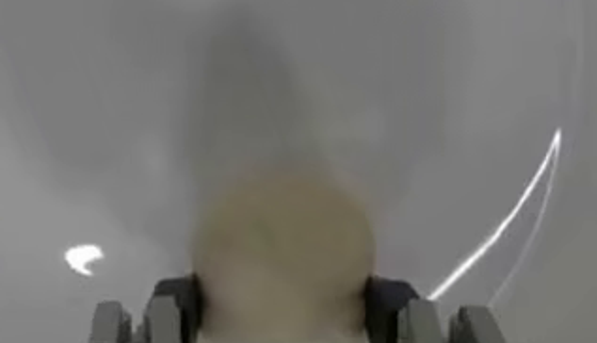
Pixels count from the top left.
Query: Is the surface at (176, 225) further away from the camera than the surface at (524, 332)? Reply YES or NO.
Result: NO
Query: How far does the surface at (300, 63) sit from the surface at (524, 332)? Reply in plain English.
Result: approx 156 millimetres
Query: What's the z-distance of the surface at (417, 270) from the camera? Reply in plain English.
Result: That's 272 millimetres.
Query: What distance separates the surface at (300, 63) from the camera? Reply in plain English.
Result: Maybe 256 millimetres.
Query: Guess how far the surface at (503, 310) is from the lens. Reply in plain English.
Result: Looks like 285 millimetres.
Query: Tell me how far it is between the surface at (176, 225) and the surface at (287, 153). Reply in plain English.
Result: Best guess: 54 millimetres.
